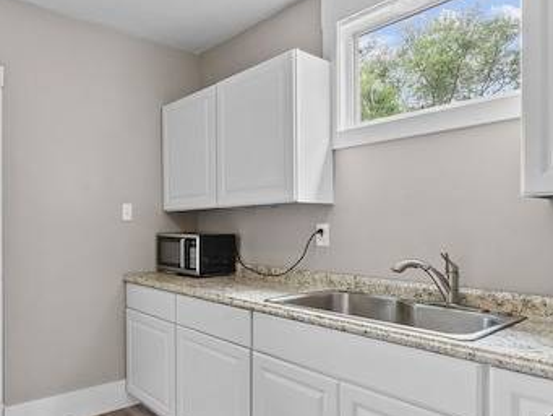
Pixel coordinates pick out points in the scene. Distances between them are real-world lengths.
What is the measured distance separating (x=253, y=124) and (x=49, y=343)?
1.74 meters

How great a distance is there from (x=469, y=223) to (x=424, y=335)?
71 cm

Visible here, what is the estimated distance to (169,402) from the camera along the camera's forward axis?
2353mm

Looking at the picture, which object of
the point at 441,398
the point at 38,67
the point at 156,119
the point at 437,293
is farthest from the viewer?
the point at 156,119

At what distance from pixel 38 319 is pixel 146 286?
0.65 m

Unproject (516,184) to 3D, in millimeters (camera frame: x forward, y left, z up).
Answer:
(1851, -877, 83)

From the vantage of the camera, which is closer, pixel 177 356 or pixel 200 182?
pixel 177 356

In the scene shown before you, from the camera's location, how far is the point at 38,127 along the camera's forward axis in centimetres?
243

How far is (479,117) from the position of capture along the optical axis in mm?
1939

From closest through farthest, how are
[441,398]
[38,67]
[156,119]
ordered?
[441,398] → [38,67] → [156,119]

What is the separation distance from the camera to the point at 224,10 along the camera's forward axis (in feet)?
8.78

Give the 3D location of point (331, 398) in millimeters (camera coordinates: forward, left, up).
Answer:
(1623, -183, -687)

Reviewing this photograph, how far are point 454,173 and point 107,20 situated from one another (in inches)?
85.4

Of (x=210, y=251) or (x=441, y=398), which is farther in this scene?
(x=210, y=251)

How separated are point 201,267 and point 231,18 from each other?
5.06 feet

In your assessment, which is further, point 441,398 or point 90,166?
point 90,166

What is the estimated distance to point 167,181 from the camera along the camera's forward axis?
9.81 feet

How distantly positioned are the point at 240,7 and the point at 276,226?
4.28ft

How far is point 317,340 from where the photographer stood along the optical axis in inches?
65.6

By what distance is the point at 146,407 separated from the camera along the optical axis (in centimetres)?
264

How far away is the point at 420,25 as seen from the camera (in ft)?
7.40

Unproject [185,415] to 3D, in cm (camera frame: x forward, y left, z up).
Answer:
(224, 49, -109)

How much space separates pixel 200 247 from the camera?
263 cm
